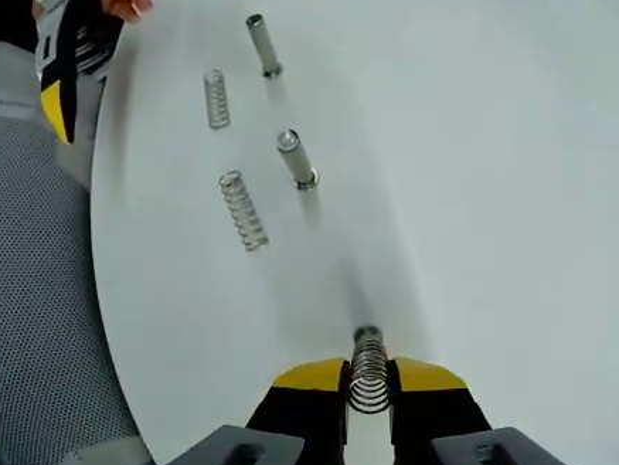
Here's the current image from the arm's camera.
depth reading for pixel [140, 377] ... 186 mm
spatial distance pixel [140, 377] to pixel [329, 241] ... 180 mm
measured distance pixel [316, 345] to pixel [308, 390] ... 90 mm
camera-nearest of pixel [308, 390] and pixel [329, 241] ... pixel [308, 390]
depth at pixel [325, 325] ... 171 mm
